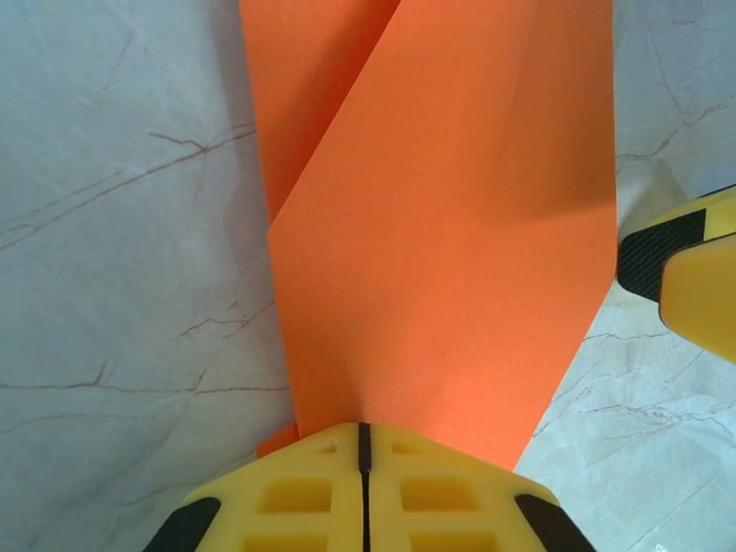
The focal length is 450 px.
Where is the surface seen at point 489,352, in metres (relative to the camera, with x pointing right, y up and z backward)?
(0.030, -0.018, -0.106)

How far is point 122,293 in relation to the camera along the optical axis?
0.224 ft

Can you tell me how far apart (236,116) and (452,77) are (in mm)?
42

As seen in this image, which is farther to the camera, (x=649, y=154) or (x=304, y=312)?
(x=649, y=154)

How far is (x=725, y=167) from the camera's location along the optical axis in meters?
0.15

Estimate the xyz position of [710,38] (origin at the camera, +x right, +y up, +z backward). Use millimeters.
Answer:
(100, 69, -129)

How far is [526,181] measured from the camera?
101 millimetres

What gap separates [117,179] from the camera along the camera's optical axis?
0.214ft

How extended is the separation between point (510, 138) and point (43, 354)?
0.09 meters

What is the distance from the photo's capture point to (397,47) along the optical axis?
79 millimetres

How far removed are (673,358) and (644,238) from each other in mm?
59

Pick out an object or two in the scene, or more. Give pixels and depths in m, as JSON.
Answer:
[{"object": "folded orange paper", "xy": [450, 230], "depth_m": 0.093}]

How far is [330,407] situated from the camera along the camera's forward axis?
8.7 centimetres

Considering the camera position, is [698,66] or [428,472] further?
[698,66]

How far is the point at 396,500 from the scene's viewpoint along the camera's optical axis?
61 mm

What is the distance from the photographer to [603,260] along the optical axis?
0.12 meters

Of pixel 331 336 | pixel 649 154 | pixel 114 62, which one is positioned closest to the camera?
pixel 114 62
